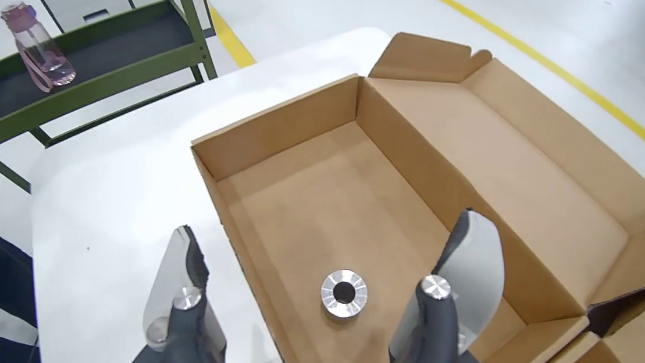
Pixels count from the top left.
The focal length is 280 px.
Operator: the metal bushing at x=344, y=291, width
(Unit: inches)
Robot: 1.5 inches
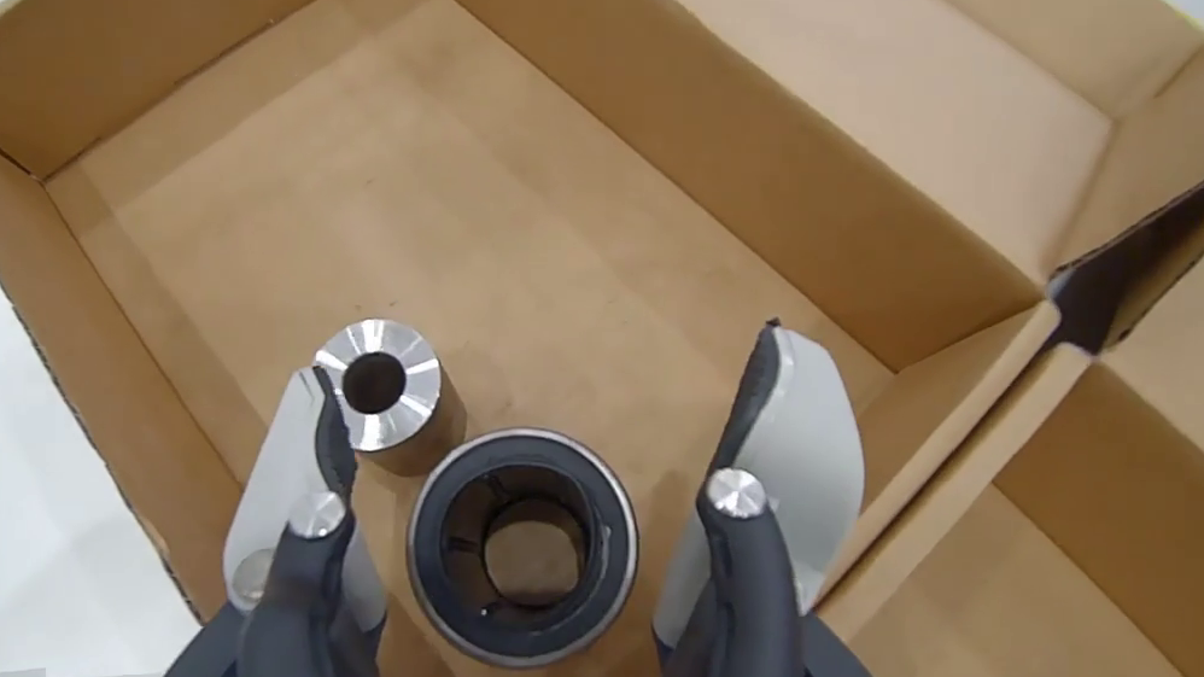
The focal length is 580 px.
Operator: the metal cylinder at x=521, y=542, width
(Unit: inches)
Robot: 2.0 inches
